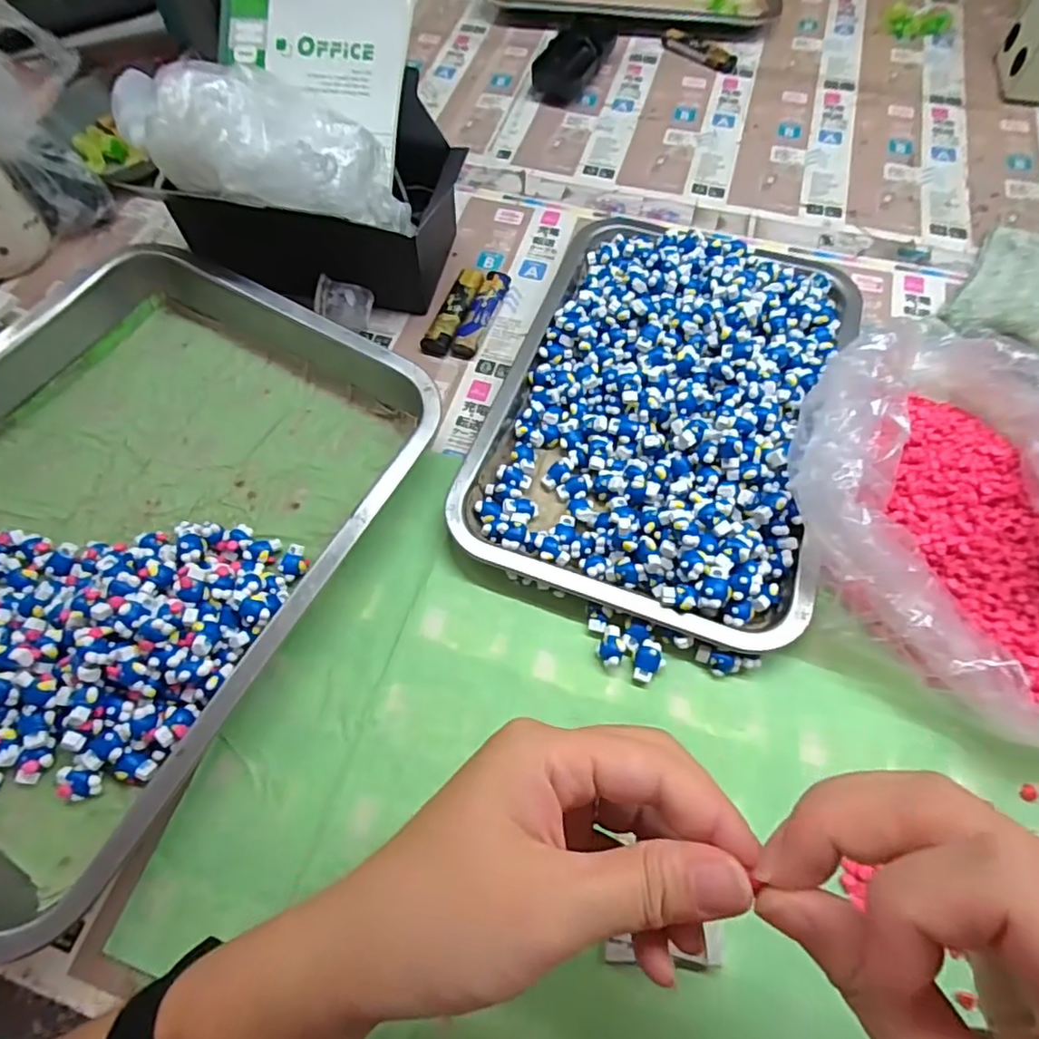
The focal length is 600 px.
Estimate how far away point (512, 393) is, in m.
0.368
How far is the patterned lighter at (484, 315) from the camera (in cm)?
44.4
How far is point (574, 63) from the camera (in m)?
0.563
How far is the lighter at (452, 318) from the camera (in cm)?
44.7
